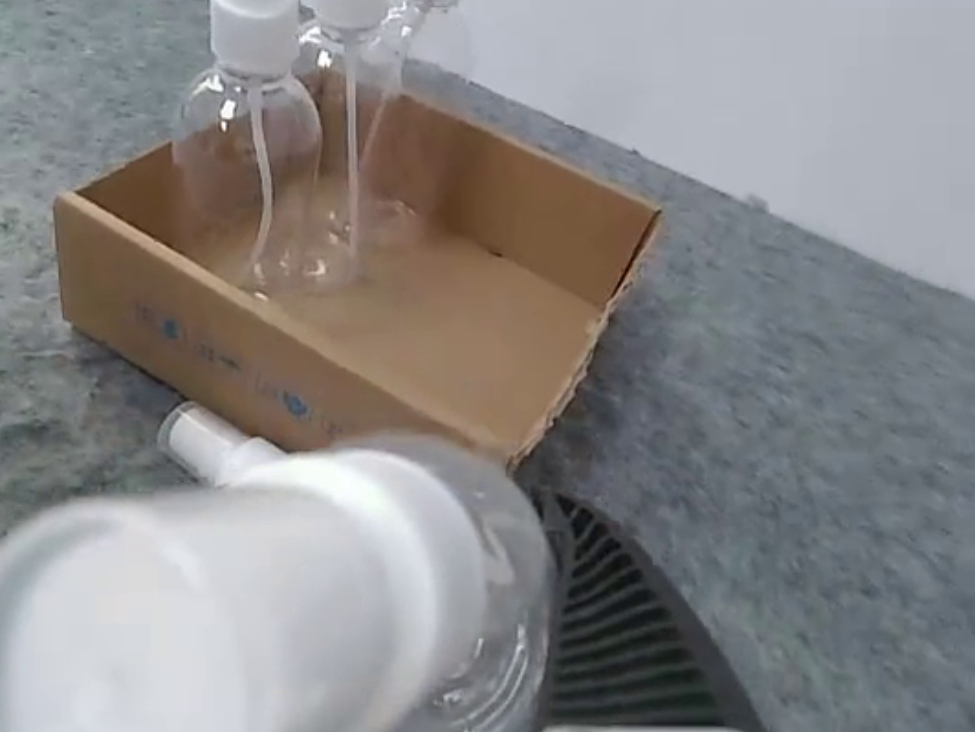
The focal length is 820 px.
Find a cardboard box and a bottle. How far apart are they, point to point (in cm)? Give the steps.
Cardboard box: at (468, 340), depth ~ 31.7 cm
Bottle: at (248, 138), depth ~ 23.4 cm
Offset across the image ~ 9.0 cm
Depth offset = 31.7 - 23.4 = 8.3 cm
Total distance = sqrt(offset across the image**2 + depth offset**2) = sqrt(9.0**2 + 8.3**2) = 12.2 cm
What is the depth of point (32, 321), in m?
0.28
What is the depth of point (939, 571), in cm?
28.4
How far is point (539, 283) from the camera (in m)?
0.35
